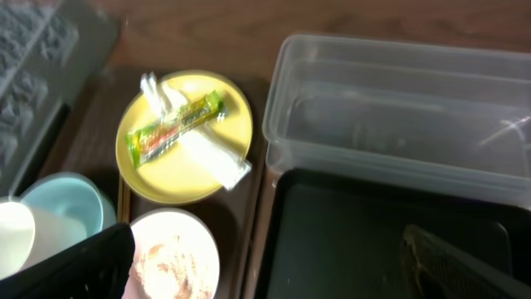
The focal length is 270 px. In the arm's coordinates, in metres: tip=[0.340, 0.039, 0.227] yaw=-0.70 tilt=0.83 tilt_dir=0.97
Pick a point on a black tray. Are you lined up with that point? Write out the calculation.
Black tray: pixel (342, 217)
Spot straight below the gripper: (285, 257)
Gap right in the image ≈ 0.069 m
Gap up in the image ≈ 0.044 m
Image right, in the arm's axes = (cos(yaw), sin(yaw)) = (cos(-0.70), sin(-0.70)) = (0.765, -0.644)
Image up, in the arm's axes = (-sin(yaw), cos(yaw)) = (0.644, 0.765)
Move = gap right × image right + gap up × image up = 0.069 × (0.765, -0.644) + 0.044 × (0.644, 0.765) = (0.081, -0.011) m
Goal = tip + move = (0.340, 0.039) + (0.081, -0.011) = (0.421, 0.028) m
Length of the move = √(0.081² + (-0.011)²) = 0.082 m
Lined up (within 0.02 m)? 0.082 ≥ 0.02, so no
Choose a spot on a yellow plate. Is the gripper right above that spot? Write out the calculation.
Yellow plate: pixel (168, 181)
Spot straight below the gripper: (285, 257)
Gap right in the image ≈ -0.150 m
Gap up in the image ≈ 0.091 m
Image right, in the arm's axes = (cos(yaw), sin(yaw)) = (cos(-0.70), sin(-0.70)) = (0.765, -0.644)
Image up, in the arm's axes = (-sin(yaw), cos(yaw)) = (0.644, 0.765)
Move = gap right × image right + gap up × image up = -0.150 × (0.765, -0.644) + 0.091 × (0.644, 0.765) = (-0.056, 0.166) m
Goal = tip + move = (0.340, 0.039) + (-0.056, 0.166) = (0.284, 0.205) m
Length of the move = √((-0.056)² + 0.166²) = 0.175 m
Lined up (within 0.02 m)? 0.175 ≥ 0.02, so no
